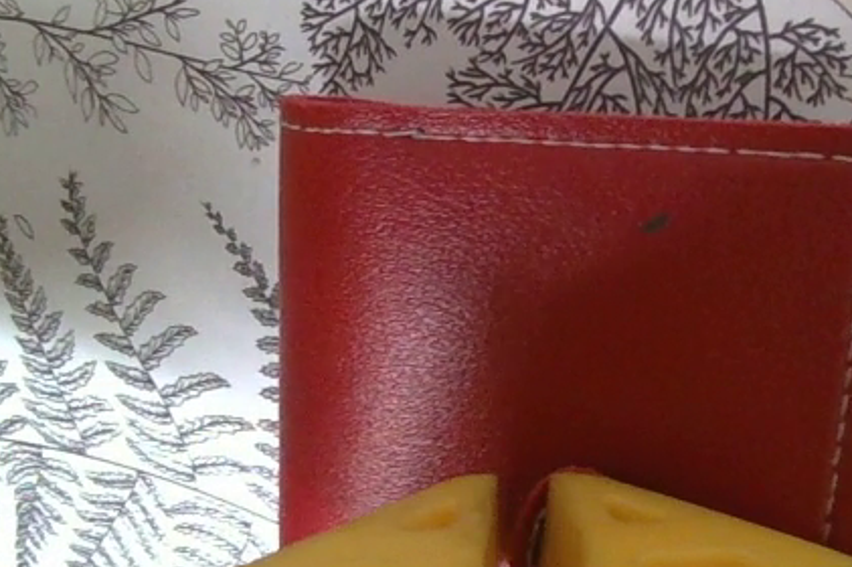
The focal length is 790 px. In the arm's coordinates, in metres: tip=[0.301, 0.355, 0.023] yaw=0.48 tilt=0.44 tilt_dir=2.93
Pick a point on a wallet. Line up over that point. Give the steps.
Wallet: pixel (654, 300)
Where the gripper would land: (538, 509)
Offset right in the image ≈ 0.013 m
Offset up in the image ≈ 0.028 m
Image right, in the arm's axes = (cos(yaw), sin(yaw)) = (cos(0.48), sin(0.48)) = (0.887, 0.462)
Image up, in the arm's axes = (-sin(yaw), cos(yaw)) = (-0.462, 0.887)
Move = offset right · image right + offset up · image up = 0.013 · (0.887, 0.462) + 0.028 · (-0.462, 0.887) = (-0.001, 0.031) m
Goal = tip + move = (0.301, 0.355) + (-0.001, 0.031) = (0.300, 0.386) m
Distance to move = √((-0.001)² + 0.031²) = 0.031 m
Lined up before the move (within 0.02 m)? 0.031 ≥ 0.02, so no
